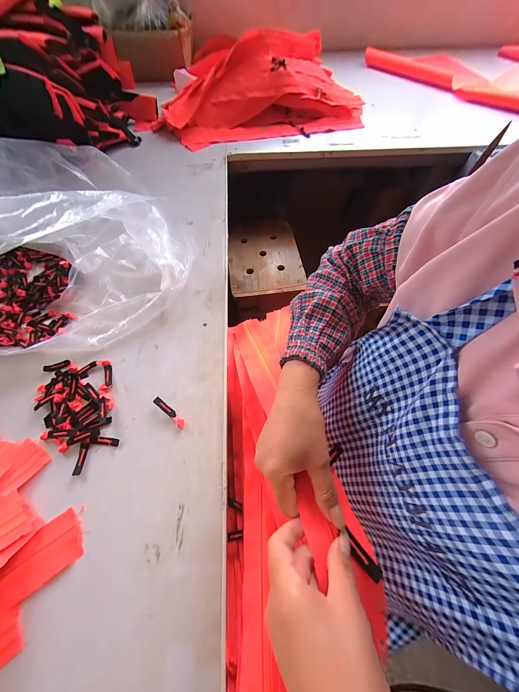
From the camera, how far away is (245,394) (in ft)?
1.32

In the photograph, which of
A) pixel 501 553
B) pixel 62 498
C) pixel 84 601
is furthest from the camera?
pixel 62 498

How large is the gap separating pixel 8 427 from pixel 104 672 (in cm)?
36.1

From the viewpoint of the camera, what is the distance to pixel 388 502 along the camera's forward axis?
233 millimetres

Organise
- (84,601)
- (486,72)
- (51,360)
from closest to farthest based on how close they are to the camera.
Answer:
1. (84,601)
2. (51,360)
3. (486,72)

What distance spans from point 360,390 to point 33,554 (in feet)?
1.57

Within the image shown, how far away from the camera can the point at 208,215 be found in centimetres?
62.7

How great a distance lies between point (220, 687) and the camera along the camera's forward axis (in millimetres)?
268

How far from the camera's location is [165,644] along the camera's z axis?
290 millimetres

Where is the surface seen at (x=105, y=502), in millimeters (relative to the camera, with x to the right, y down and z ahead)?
(-226, 229, 351)

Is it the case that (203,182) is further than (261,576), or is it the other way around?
(203,182)

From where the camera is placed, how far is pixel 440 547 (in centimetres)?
18.7

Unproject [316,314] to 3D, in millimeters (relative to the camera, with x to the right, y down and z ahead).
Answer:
(71, -39, 298)

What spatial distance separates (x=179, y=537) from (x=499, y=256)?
45.9cm

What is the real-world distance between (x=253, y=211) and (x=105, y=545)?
115.8 cm

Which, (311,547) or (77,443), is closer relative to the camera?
(311,547)

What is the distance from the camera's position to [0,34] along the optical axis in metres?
0.56

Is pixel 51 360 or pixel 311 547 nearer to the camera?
pixel 311 547

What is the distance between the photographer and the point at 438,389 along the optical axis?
19.6 centimetres

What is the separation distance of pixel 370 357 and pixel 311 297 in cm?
10.6

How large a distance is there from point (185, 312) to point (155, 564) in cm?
40.4

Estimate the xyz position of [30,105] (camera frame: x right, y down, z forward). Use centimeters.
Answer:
(-55.4, -58.1, 57.9)

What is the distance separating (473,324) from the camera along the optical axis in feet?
0.59
